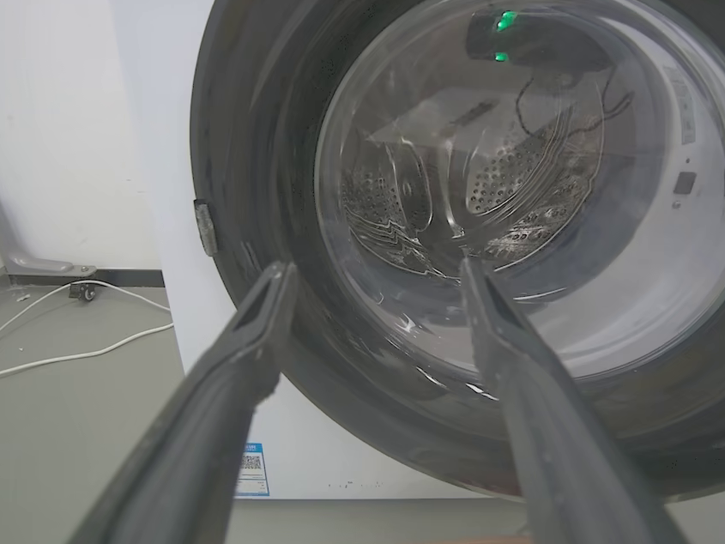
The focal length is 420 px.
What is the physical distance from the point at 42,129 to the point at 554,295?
42.73 inches

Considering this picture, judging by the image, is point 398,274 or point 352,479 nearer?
point 398,274

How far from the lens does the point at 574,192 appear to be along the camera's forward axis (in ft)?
1.367

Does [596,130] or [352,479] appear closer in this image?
[596,130]

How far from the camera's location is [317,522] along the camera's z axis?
1.939ft

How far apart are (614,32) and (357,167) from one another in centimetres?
24.3

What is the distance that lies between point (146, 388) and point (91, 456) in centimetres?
15.2

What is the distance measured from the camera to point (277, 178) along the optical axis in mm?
352

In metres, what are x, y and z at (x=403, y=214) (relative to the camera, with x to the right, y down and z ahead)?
(0.042, -0.060, 0.440)

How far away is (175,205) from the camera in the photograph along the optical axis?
0.377m

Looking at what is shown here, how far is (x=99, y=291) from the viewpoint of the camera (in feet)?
3.634

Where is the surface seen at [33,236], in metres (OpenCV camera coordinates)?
(-0.815, -0.088, 1.058)

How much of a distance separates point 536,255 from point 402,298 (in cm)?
15.8

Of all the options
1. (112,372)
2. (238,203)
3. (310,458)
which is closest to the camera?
(238,203)

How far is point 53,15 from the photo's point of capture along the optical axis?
0.807 m

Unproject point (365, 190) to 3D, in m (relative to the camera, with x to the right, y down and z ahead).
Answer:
(0.002, -0.081, 0.415)

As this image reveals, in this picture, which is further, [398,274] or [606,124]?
[398,274]

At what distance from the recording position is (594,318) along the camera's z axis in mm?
445

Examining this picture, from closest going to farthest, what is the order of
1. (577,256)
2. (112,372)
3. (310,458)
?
(577,256) → (310,458) → (112,372)

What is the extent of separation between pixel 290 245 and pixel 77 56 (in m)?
0.814

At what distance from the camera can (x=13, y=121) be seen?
3.010ft

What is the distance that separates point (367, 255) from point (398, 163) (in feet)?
0.326

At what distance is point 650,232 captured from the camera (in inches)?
15.75
